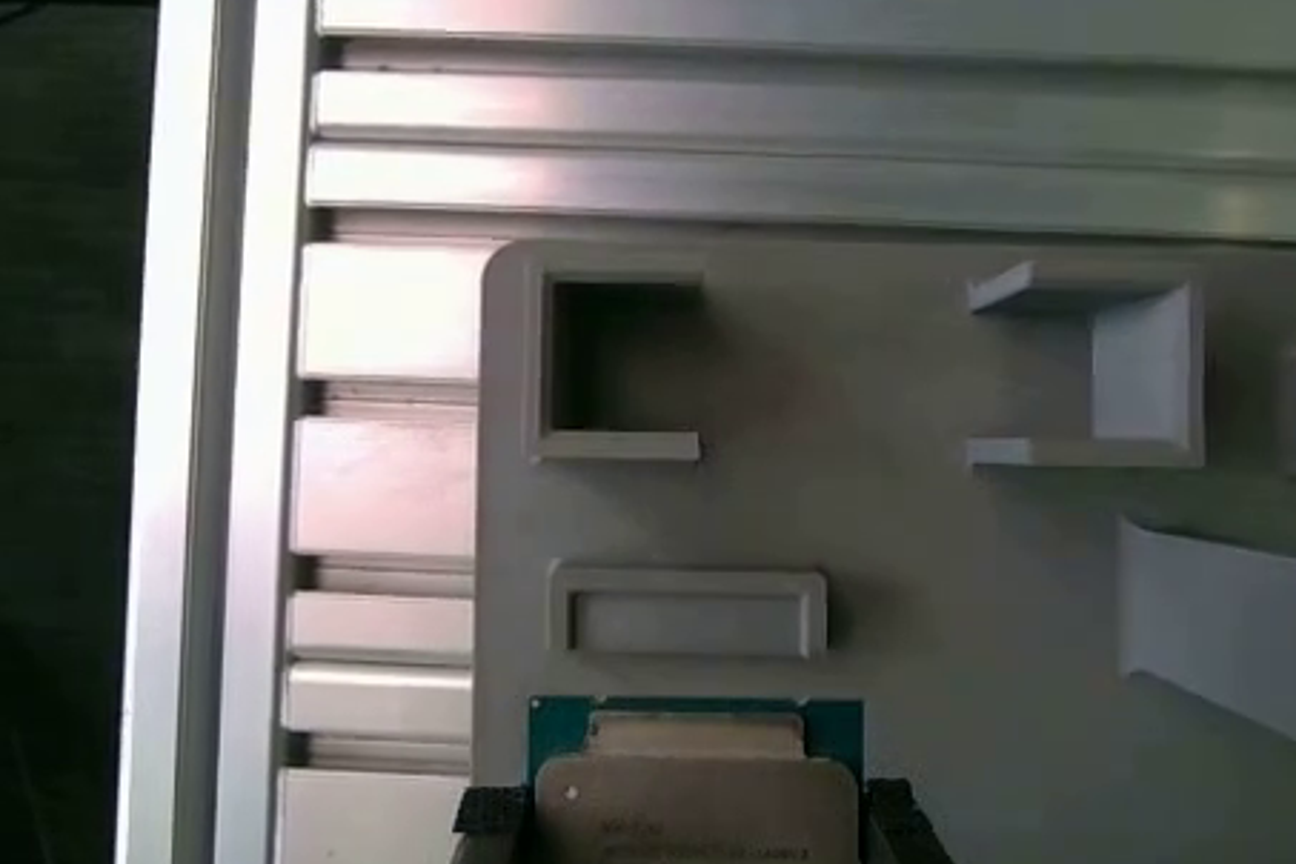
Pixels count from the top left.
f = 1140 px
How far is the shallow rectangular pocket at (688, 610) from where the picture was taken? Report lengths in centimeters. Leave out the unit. 23.8
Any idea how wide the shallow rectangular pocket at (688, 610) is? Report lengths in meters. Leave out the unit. 0.019
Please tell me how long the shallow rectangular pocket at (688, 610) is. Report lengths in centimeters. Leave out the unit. 5.7
